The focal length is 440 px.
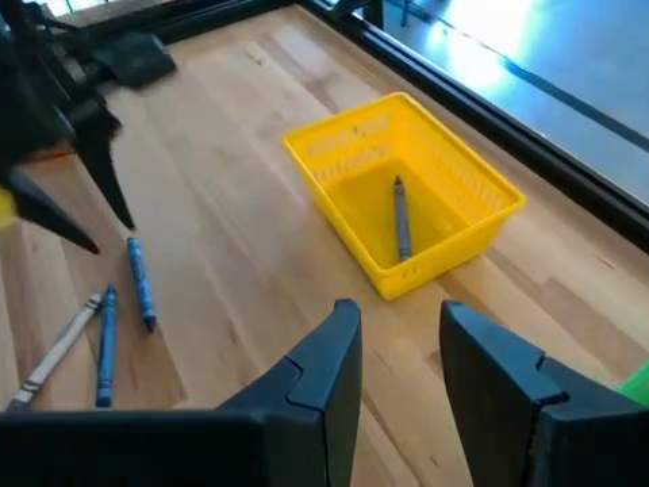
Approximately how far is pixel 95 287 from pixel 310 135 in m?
0.197

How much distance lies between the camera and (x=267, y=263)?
0.337m

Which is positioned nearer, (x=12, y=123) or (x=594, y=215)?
(x=12, y=123)

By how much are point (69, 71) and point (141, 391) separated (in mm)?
195

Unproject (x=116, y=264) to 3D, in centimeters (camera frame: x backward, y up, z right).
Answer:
(-35.3, -1.6, -15.9)

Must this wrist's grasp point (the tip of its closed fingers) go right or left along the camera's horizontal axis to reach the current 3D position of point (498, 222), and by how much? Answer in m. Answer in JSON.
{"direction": "right", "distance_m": 0.091}

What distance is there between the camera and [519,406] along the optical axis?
6.1 centimetres

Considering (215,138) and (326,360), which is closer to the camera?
(326,360)

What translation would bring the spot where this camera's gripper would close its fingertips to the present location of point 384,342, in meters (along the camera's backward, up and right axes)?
(-0.177, -0.047, 0.019)

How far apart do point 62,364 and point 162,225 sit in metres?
0.124

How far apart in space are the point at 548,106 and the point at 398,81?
5.491ft

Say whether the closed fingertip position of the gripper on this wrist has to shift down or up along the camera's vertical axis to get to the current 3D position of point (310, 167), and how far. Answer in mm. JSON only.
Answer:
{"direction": "up", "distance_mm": 80}

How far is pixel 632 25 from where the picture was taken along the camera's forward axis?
215.4 centimetres

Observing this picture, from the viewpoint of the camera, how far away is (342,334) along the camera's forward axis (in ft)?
0.273

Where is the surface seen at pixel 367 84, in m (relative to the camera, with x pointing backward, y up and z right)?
(-0.474, 0.173, 0.047)

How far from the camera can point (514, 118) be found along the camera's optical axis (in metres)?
0.384

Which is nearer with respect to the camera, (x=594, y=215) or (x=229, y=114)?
(x=594, y=215)

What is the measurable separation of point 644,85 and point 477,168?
2131mm

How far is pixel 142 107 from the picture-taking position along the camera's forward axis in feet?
1.601

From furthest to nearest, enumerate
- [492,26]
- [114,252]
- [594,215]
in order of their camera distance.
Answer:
1. [492,26]
2. [114,252]
3. [594,215]

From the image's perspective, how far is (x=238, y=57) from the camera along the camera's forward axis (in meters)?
0.536

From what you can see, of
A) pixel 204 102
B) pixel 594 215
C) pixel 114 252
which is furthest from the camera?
pixel 204 102

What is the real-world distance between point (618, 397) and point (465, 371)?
0.095ft

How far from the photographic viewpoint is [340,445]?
0.069 metres

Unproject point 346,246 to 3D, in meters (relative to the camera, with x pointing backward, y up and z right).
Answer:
(-0.337, -0.003, 0.018)

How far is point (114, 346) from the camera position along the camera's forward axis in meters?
0.305

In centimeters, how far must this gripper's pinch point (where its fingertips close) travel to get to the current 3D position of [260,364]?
19.8
